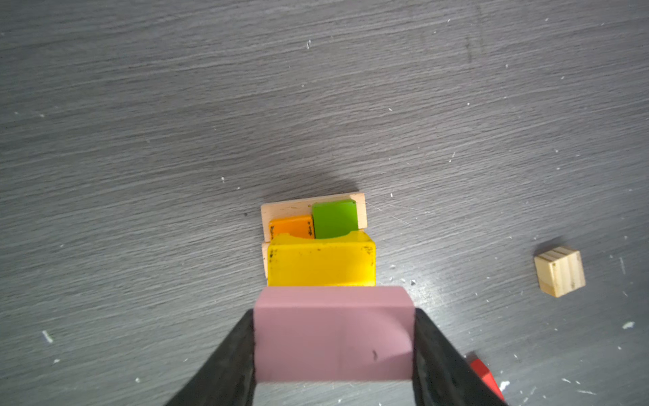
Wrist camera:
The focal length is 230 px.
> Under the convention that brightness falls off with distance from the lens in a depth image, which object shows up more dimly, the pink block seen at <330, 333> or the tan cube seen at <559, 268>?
the tan cube
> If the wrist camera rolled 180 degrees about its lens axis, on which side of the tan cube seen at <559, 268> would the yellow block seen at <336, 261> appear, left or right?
right
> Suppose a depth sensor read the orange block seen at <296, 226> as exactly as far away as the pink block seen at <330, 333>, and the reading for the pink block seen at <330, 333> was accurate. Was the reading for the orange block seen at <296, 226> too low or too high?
too low
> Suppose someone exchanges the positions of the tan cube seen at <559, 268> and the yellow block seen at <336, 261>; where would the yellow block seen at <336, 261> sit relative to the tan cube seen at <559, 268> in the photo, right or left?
right
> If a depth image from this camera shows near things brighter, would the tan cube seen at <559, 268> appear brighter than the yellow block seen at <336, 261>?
no
